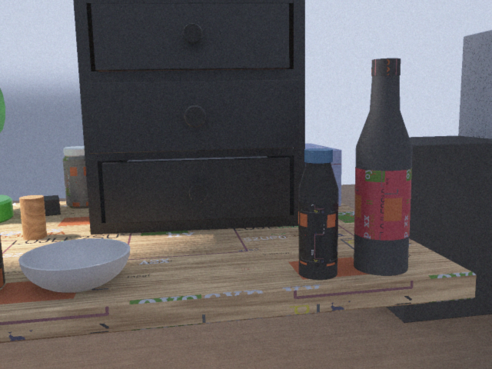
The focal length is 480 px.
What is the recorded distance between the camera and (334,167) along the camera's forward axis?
0.862 m

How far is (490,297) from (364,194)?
1896 mm

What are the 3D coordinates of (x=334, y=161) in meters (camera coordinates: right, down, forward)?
(0.158, -0.042, 0.860)

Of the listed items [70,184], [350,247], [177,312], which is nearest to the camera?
[177,312]

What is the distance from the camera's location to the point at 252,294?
1.581 ft

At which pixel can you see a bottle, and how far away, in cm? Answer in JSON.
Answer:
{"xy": [383, 178], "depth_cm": 50.3}

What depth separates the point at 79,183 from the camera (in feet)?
2.906

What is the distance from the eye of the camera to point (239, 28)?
0.674m

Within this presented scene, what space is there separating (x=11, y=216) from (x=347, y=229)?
0.565 meters

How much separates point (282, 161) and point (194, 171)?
0.431ft

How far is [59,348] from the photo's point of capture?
1.880 meters

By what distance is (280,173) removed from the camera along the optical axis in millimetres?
713

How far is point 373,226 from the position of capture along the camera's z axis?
20.27 inches

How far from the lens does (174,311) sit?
1.544 feet

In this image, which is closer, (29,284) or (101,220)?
(29,284)

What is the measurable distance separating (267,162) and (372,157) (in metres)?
0.227

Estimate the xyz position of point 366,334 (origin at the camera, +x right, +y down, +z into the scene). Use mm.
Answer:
(491, 610, 1951)
